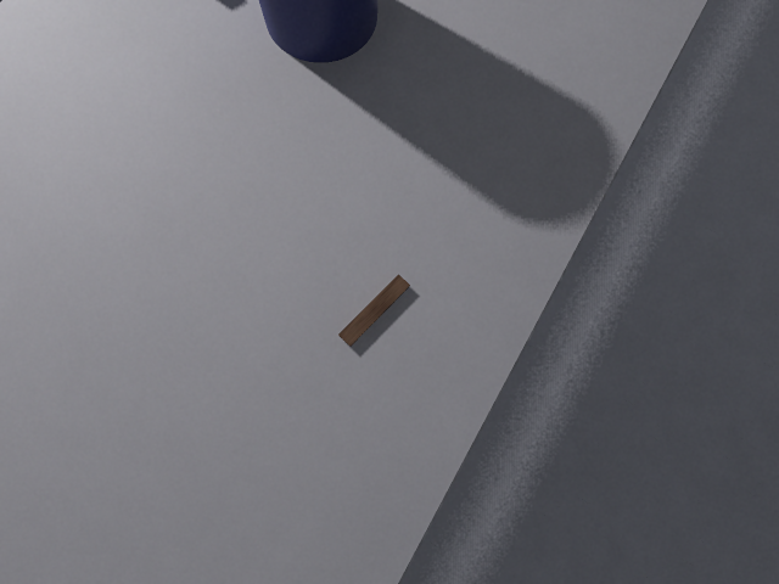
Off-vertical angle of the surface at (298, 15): 1°
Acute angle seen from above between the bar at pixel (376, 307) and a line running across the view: 46°
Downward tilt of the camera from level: 76°
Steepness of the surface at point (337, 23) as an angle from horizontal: 89°
